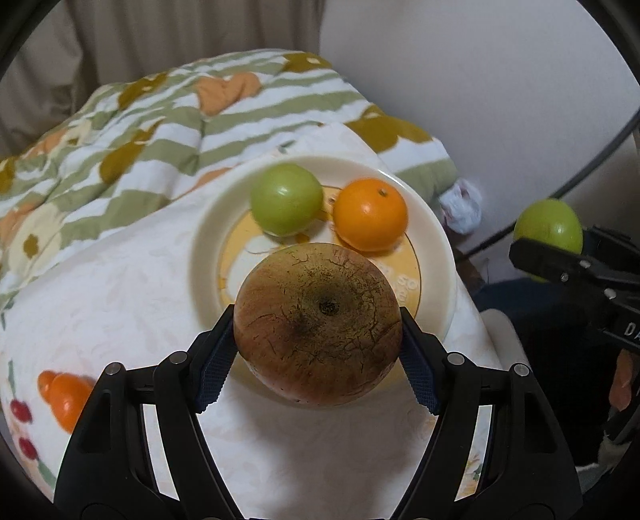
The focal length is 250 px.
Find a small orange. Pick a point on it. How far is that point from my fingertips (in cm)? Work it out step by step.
Where the fingertips would meet: pixel (317, 309), depth ≈ 13.1 cm
Small orange: pixel (370, 210), depth ≈ 16.4 cm
Forward = object depth − fingertip depth = 16.4 − 13.1 = 3.3 cm
Right of the fingertips ≈ 3.5 cm
Down from the fingertips ≈ -5.9 cm
Straight-line distance = √(forward² + right² + down²) = √(3.3² + 3.5² + (-5.9)²) = 7.6 cm
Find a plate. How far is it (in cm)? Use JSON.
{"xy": [230, 244], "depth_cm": 18.8}
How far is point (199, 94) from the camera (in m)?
0.530
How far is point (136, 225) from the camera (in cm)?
20.2
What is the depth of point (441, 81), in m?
0.521
